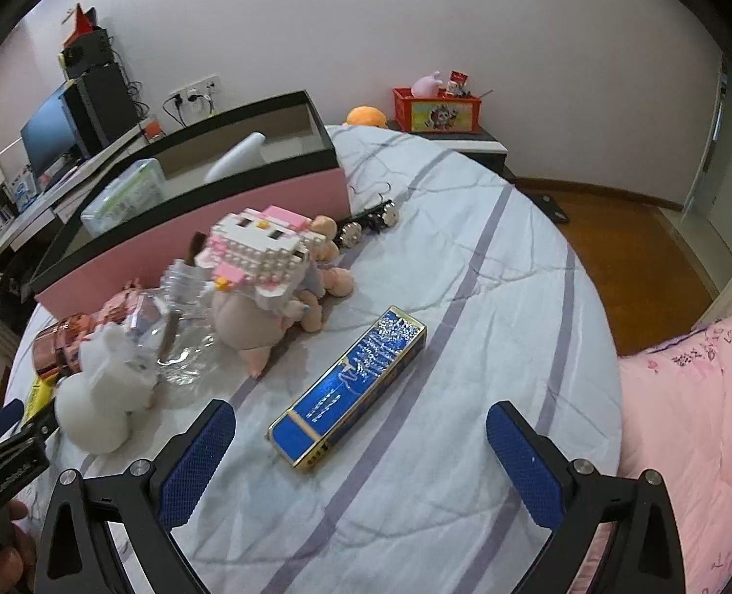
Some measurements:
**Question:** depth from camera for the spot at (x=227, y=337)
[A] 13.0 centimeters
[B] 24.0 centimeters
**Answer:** A

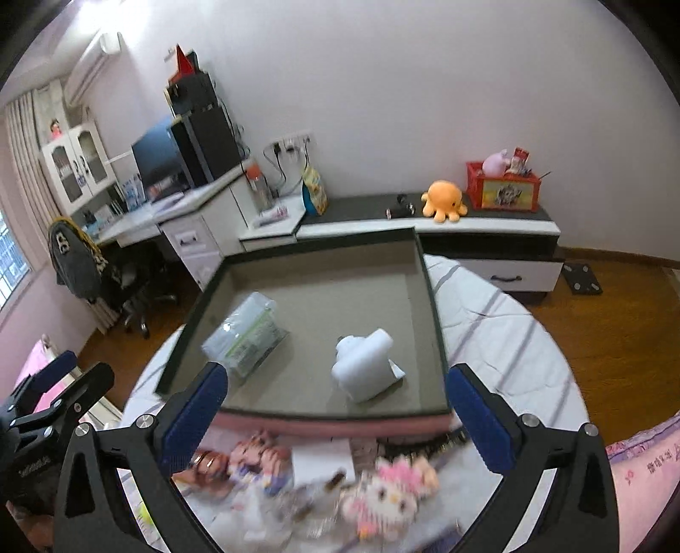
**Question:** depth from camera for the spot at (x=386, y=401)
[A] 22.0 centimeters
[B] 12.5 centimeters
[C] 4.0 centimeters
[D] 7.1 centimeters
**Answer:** A

